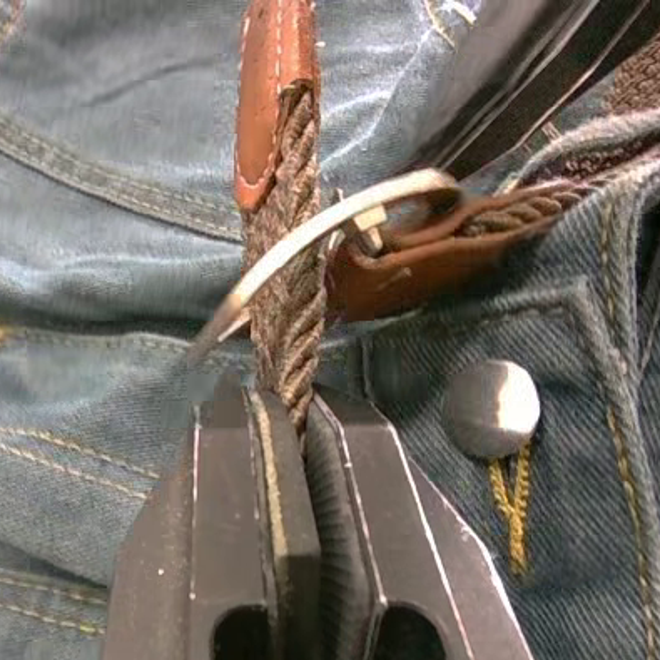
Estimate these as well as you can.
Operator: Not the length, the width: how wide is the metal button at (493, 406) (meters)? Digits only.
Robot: 0.014
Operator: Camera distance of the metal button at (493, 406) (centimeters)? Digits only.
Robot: 9.2
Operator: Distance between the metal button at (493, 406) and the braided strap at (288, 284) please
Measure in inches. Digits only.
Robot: 1.3
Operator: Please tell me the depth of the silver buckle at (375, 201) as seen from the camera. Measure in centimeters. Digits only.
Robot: 8.8
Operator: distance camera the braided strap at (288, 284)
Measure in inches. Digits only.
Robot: 3.4
